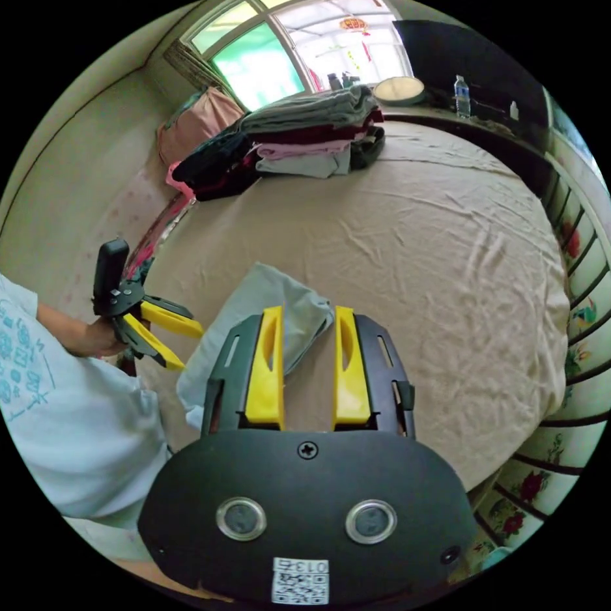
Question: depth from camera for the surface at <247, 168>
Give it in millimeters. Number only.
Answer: 522

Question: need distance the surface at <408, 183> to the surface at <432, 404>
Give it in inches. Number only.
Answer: 16.0

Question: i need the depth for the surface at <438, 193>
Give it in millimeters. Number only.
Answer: 264

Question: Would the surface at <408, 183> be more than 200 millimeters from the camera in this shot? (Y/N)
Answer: Y

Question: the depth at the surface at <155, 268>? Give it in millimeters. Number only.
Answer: 610

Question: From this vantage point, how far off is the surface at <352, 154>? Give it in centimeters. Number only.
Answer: 35.4

